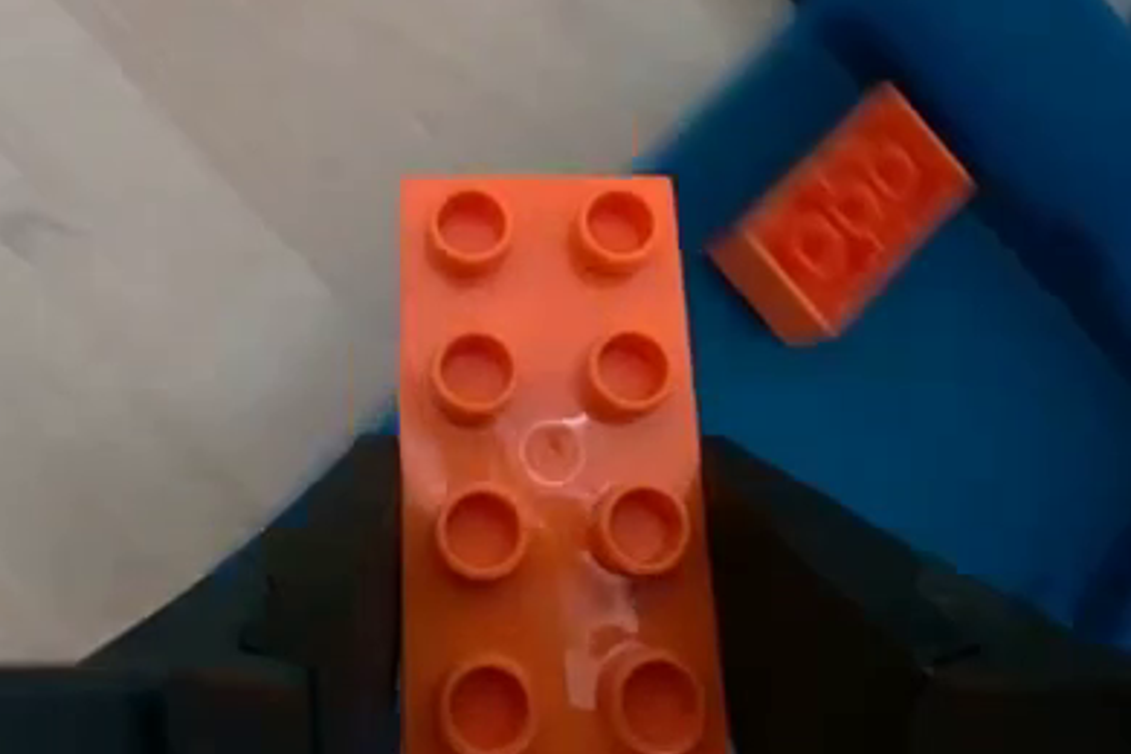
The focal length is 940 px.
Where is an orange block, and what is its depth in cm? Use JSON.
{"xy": [558, 622], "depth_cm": 8.7}
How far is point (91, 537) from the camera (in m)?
0.20
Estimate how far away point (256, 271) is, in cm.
21.9
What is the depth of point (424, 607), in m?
0.09
